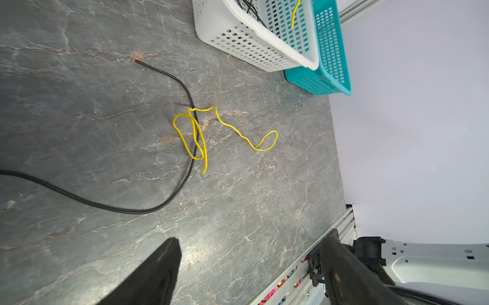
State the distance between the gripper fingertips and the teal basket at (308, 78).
approximately 43.7 cm

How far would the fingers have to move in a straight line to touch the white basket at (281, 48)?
approximately 25.0 cm

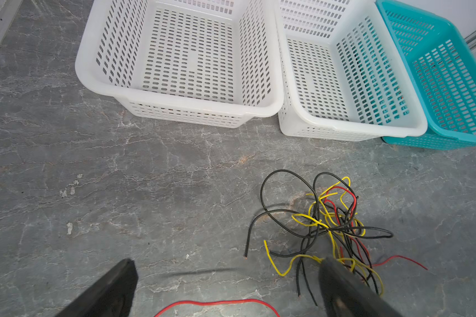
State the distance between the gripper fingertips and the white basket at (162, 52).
approximately 39.7 cm

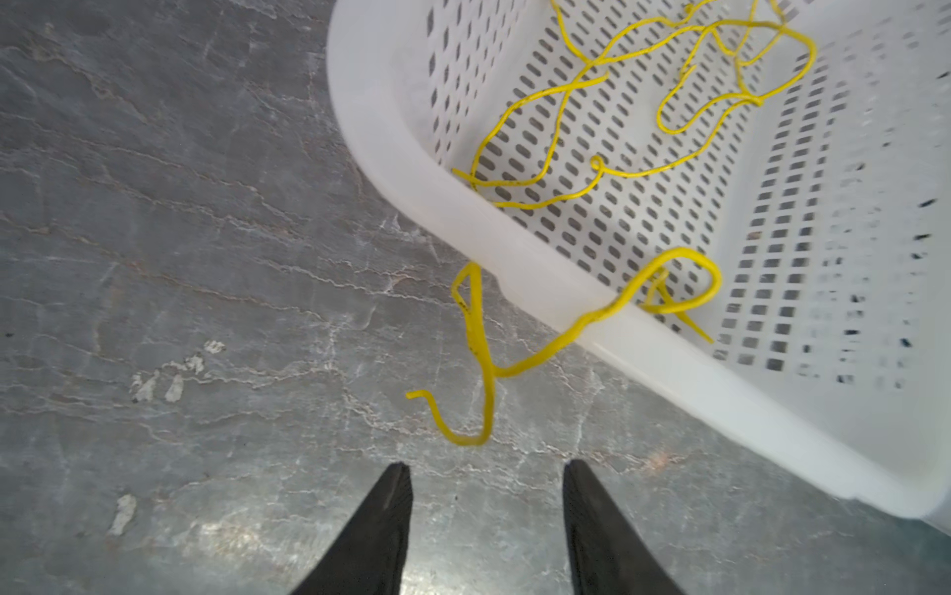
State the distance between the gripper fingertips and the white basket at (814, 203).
approximately 26.5 cm

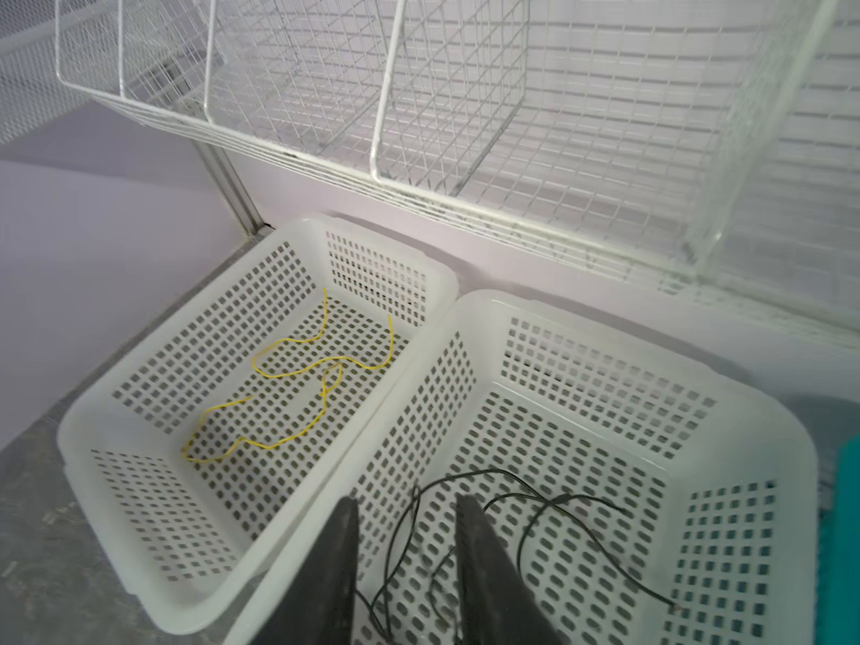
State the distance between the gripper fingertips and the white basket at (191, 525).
approximately 33.4 cm

